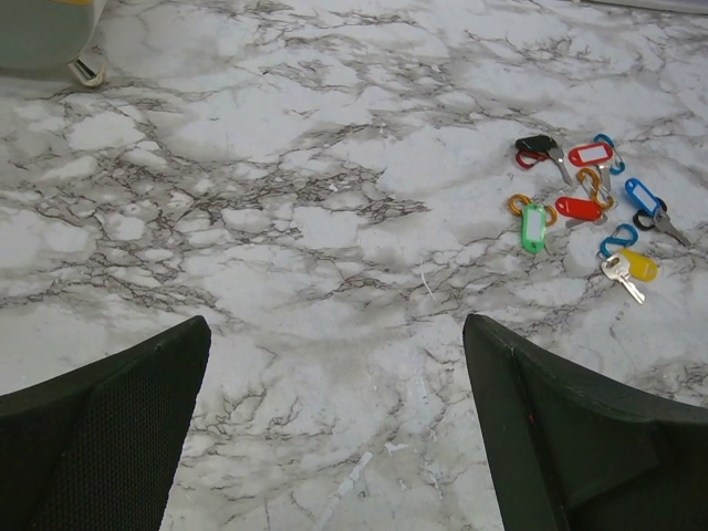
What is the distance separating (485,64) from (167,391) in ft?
1.673

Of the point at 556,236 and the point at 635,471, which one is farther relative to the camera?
the point at 556,236

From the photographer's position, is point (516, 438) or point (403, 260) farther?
point (403, 260)

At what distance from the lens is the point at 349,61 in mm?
458

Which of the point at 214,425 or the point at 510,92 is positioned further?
the point at 510,92

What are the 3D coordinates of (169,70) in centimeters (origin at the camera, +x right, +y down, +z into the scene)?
(-17.9, -19.1, 40.8)

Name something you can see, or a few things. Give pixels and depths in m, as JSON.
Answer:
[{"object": "green tag", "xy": [533, 227], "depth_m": 0.418}, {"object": "black tag", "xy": [537, 145], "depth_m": 0.452}, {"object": "blue tag", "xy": [642, 198], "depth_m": 0.448}, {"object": "yellow tag", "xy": [638, 264], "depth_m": 0.418}, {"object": "keys", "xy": [581, 204], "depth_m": 0.438}]

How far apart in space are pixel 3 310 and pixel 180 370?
26.6 centimetres

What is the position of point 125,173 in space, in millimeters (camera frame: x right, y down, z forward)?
(-194, -82, 359)

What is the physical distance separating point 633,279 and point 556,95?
231 mm

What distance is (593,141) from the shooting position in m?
0.484

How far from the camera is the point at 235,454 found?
11.62 inches

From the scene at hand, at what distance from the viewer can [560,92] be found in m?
0.505

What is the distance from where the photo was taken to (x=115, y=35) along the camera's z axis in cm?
41.2

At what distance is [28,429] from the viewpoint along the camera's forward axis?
66mm

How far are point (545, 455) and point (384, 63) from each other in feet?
1.513

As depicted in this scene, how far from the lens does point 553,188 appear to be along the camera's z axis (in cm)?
44.5

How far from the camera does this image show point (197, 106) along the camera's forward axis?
39.8 cm
